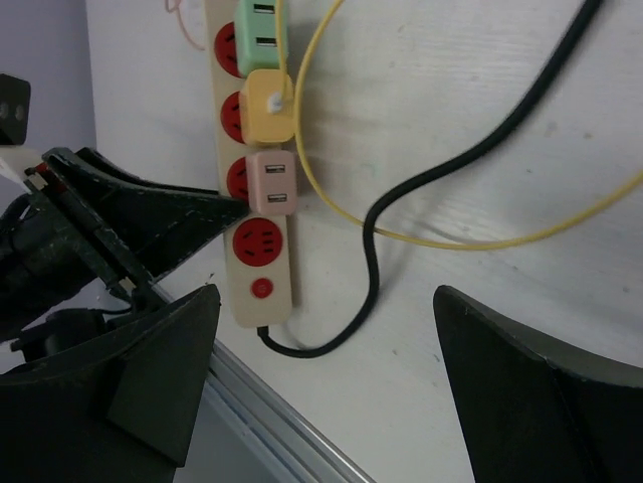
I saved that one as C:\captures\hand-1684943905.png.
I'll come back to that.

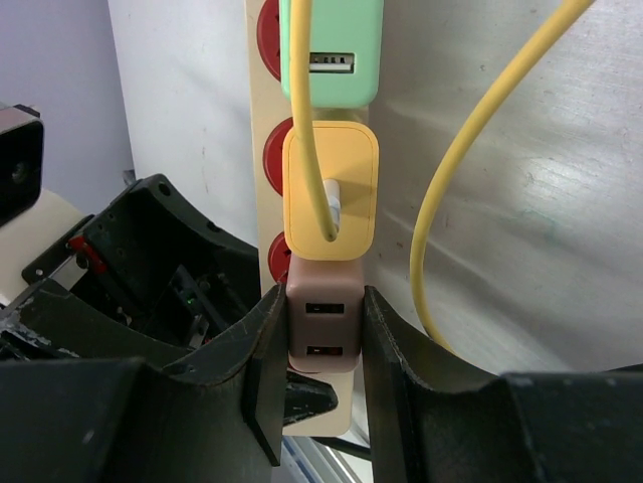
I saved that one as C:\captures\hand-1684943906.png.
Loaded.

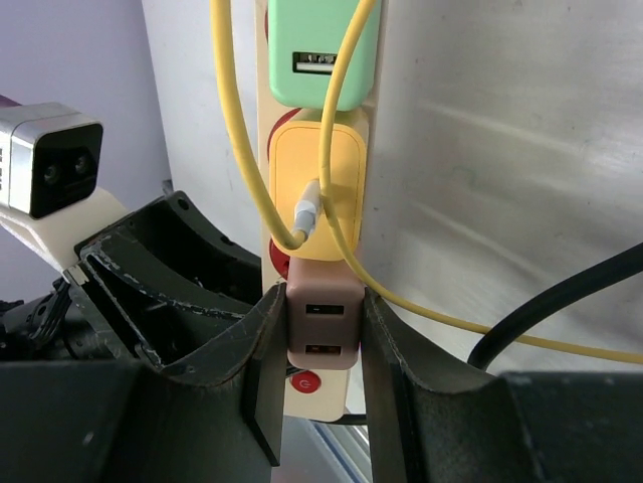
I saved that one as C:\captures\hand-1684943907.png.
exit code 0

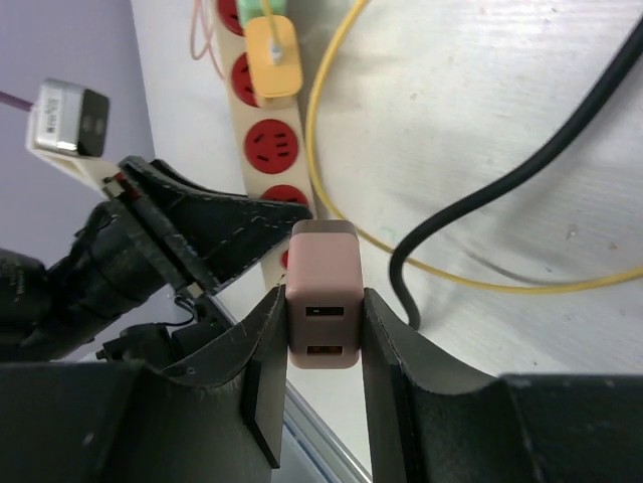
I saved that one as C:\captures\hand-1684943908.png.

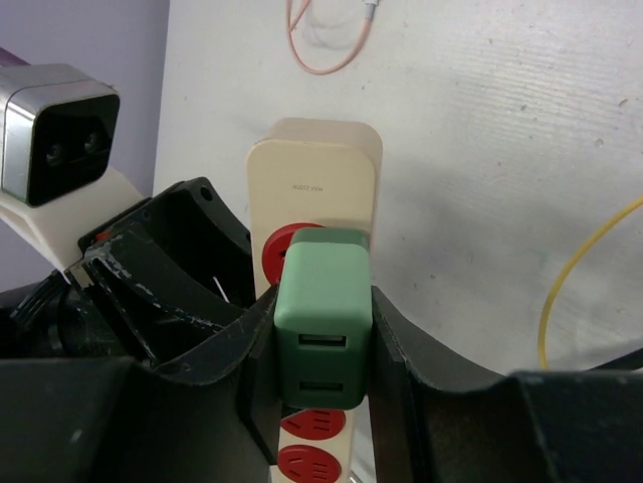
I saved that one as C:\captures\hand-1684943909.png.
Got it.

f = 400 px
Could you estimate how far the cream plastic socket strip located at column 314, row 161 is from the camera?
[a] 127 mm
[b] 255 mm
[a]
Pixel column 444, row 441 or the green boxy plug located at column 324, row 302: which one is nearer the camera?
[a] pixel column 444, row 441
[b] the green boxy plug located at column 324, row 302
[a]
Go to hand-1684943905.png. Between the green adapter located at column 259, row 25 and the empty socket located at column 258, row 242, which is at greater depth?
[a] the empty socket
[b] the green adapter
[a]
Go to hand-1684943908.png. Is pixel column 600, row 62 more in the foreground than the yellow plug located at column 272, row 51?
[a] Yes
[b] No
[a]
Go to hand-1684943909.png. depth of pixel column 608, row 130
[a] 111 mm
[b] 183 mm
[b]
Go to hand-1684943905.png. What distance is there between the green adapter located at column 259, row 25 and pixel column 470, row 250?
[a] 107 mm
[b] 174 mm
[b]
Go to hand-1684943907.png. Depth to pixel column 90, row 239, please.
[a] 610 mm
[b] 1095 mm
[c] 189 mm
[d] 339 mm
[c]
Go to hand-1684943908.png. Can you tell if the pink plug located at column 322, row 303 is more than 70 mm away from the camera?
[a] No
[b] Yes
[b]
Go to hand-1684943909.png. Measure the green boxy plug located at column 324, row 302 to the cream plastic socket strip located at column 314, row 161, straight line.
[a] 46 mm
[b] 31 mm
[a]
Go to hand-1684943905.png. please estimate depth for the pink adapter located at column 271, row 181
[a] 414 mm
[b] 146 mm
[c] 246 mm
[c]
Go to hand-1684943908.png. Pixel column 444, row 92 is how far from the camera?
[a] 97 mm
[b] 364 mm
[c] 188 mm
[c]
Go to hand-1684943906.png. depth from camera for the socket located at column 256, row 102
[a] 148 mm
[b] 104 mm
[a]
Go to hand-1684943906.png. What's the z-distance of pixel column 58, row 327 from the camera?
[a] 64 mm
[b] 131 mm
[b]
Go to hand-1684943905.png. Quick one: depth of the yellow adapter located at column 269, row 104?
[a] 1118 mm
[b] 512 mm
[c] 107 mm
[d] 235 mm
[d]
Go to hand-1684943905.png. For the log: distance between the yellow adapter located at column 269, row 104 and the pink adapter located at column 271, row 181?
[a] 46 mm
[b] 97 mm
[a]
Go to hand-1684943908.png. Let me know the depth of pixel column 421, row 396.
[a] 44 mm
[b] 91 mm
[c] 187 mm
[a]
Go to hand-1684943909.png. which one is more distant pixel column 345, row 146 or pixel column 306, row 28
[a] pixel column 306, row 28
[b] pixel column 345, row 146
[a]
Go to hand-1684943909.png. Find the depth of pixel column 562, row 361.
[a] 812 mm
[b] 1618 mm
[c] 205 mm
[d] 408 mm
[c]
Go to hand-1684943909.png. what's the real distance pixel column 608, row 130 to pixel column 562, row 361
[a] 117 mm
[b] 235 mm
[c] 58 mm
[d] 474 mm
[a]
